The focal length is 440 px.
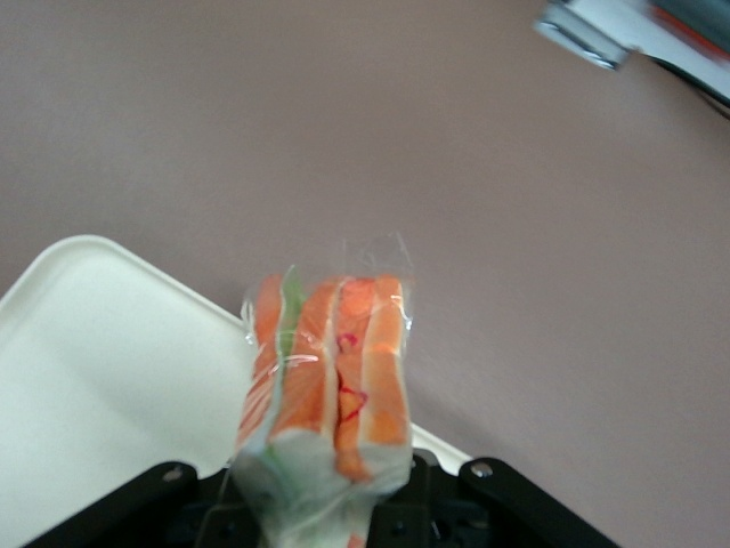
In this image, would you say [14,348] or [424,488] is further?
[14,348]

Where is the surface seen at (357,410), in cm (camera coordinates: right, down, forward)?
(-0.3, 3.2, 10.4)

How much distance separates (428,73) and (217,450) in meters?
0.32

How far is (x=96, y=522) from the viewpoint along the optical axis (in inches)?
3.51

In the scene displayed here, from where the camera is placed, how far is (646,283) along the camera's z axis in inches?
13.01

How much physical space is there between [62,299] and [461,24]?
37.0 centimetres

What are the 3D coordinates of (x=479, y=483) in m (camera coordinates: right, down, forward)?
(0.025, 0.048, 0.101)

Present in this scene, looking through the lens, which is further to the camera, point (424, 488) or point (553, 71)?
point (553, 71)

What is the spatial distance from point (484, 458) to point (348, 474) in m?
0.04

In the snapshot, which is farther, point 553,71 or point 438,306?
point 553,71

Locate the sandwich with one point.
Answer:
(326, 389)

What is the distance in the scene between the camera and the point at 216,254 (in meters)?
0.30

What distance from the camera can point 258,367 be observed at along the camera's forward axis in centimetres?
12.3

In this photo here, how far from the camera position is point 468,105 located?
35.2 centimetres

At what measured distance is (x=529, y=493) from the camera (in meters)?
0.10

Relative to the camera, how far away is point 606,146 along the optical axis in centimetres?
35.6

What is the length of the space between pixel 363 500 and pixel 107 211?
28.8 cm

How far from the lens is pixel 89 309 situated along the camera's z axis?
28.3 centimetres
